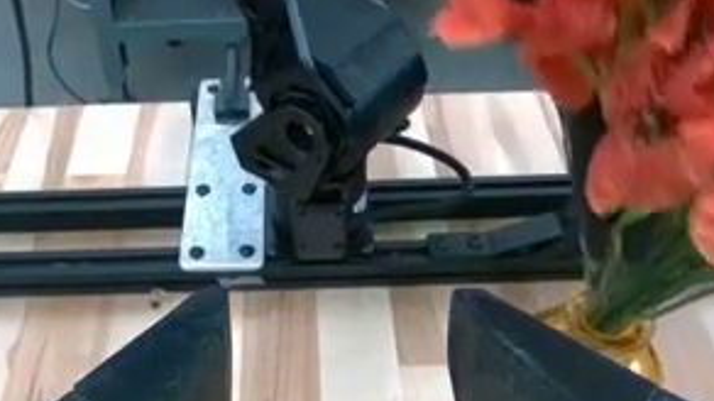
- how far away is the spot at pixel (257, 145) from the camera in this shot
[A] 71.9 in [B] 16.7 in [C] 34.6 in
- [B]
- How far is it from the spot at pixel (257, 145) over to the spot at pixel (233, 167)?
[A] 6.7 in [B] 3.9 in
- [B]
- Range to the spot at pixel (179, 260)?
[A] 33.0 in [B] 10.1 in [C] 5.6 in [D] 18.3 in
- [D]
